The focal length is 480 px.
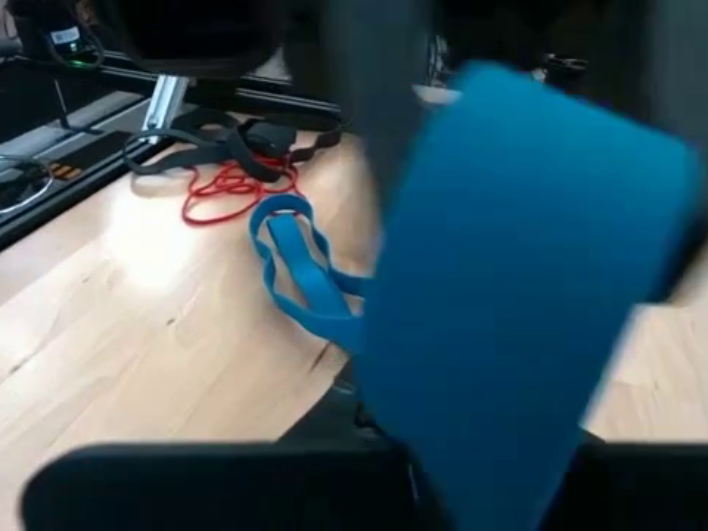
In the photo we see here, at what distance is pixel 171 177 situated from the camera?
405 millimetres

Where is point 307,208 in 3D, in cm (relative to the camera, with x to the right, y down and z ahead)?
(-3.5, -4.2, 35.8)

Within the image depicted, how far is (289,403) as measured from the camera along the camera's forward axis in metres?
0.23

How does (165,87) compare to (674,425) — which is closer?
(674,425)

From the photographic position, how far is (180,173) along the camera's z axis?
411 millimetres

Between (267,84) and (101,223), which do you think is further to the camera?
(267,84)

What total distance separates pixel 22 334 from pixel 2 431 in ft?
0.21

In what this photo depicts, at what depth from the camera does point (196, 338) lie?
26.0 centimetres

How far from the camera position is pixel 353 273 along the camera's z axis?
0.31m

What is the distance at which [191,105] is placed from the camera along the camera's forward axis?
52.1 cm

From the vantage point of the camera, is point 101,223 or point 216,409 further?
point 101,223

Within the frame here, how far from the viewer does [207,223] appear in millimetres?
352

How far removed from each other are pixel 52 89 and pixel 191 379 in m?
2.62

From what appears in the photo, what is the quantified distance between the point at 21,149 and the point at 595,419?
98.22 inches

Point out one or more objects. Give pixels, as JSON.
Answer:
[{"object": "blue strip", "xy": [515, 280]}]

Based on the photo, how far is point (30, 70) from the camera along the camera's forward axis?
601mm

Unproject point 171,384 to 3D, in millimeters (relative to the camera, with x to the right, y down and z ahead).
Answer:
(-90, 58, 235)
